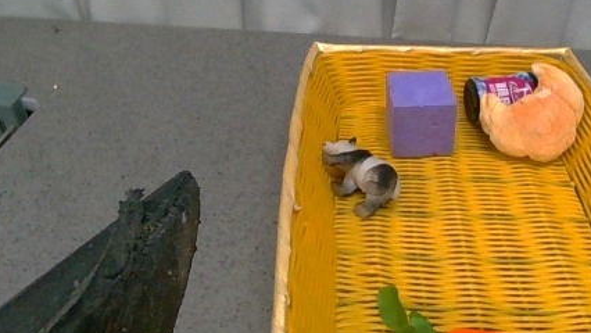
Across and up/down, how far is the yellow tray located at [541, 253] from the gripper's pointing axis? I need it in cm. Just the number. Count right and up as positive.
12.3, -26.0
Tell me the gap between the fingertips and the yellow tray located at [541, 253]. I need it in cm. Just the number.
37.1
